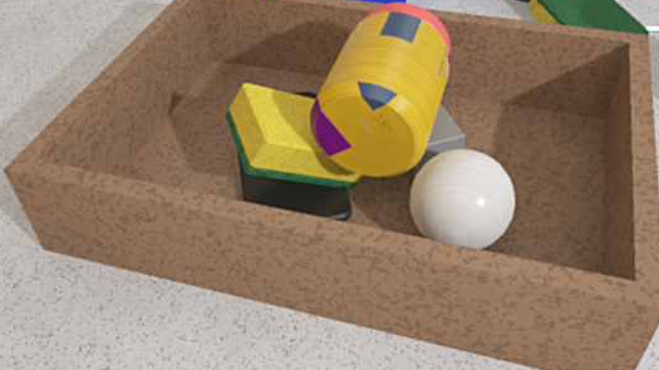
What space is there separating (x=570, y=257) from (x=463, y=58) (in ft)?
0.63

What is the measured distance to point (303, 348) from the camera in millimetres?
392

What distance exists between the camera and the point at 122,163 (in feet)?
1.66

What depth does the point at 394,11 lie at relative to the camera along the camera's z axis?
1.442 ft

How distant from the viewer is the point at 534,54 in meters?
0.52

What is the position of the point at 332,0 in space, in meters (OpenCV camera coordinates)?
(0.002, -0.154, 0.548)

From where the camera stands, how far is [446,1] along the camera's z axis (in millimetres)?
692

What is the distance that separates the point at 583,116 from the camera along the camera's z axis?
0.54 metres

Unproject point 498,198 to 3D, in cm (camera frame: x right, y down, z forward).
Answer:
(10.3, 0.8, 39.7)

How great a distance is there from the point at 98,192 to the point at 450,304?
0.21 meters

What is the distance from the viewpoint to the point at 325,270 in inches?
14.72

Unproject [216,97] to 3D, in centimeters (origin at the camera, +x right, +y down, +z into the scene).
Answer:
(-9.9, -7.7, 57.7)

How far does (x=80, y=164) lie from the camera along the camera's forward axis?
0.46m

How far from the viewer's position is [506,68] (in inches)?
20.87
